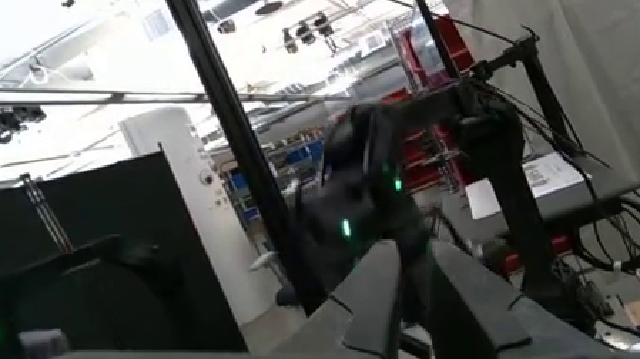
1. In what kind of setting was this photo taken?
An indoor workshop or laboratory
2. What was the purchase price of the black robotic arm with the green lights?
The price of the robotic arm cannot be determined from the photo.
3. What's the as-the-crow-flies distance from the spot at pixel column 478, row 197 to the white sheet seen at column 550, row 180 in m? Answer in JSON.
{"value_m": 0.24}
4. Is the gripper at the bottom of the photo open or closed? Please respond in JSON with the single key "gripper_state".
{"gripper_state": "open"}
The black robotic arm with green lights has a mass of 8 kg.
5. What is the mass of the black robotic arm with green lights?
The black robotic arm with green lights has a mass of 8 kg.
